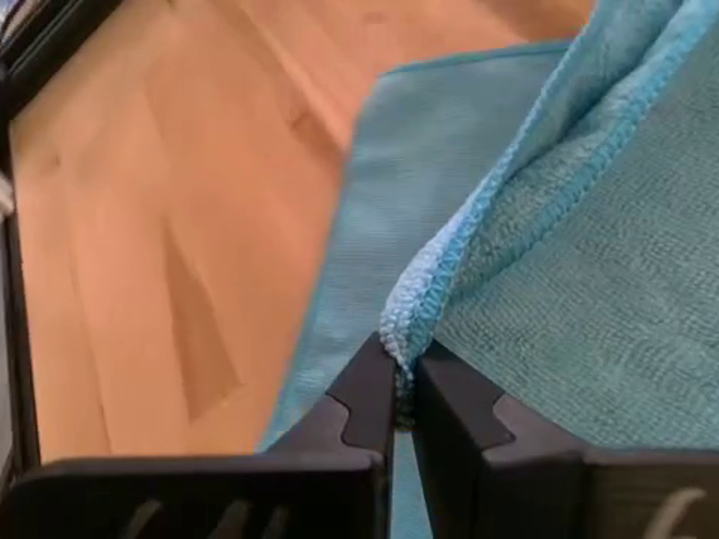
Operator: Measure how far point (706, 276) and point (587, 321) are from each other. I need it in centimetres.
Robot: 3.4 centimetres.
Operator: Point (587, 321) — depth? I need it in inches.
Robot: 5.9 inches.
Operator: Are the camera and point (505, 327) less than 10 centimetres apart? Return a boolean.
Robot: False
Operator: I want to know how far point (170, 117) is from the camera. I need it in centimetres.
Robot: 30.3 centimetres.
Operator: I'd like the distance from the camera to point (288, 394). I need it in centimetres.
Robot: 19.4 centimetres.
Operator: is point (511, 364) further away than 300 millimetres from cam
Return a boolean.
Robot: False
